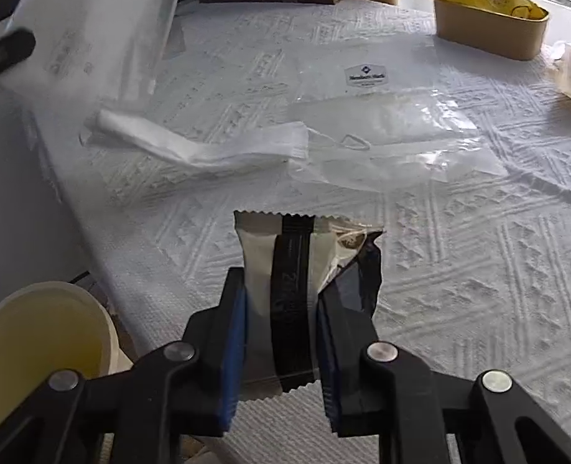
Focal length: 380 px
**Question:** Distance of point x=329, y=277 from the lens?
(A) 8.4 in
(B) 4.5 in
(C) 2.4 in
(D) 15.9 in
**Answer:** B

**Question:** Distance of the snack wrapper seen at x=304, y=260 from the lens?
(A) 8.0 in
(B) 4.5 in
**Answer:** B

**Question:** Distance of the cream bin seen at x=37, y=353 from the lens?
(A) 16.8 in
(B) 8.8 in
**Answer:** A

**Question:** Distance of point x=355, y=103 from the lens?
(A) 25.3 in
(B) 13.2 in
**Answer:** B

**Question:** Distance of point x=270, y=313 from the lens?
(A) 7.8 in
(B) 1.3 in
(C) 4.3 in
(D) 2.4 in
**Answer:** C

